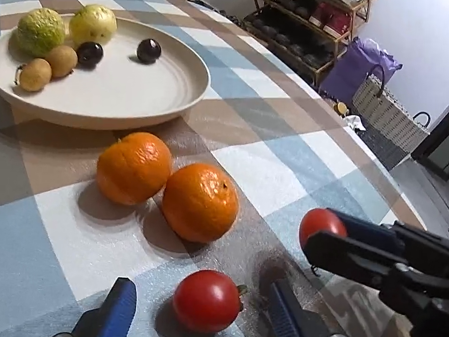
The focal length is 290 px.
Starting from the plate at (x=125, y=102), which way in the image do you go to reach the green bumpy fruit at (x=41, y=30): up or down?
Answer:
up
From the camera's view, does the plate at (x=125, y=102) sit to the right or to the left of the green bumpy fruit at (x=41, y=30)?
Answer:
right
To reach the green bumpy fruit at (x=41, y=30) in this image, which way should the round tomato at (x=207, y=300) go vertically?
Answer:
up
Keeping the round tomato at (x=207, y=300) where it is, which way must the green bumpy fruit at (x=41, y=30) be moved to reach it, right or left?
Answer:
right
The yellow fruit at (x=93, y=23): which way does the round tomato at (x=207, y=300) have to move to get there, right or left?
Answer:
left
In comparison to the green bumpy fruit at (x=41, y=30), how is the round tomato at (x=207, y=300) placed relative to the camera: closer or farther?
Answer:
closer
